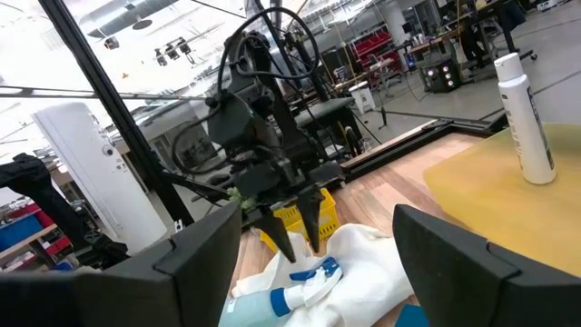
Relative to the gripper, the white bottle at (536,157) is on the right.
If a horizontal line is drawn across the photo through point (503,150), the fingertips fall below it.
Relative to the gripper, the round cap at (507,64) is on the right.
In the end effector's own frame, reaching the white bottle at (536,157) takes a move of 32.2 centimeters right, 7.4 centimeters down and 28.2 centimeters forward.
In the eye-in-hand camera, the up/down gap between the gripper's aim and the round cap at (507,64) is 4.5 centimeters up.
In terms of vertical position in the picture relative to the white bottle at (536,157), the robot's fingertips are further down.
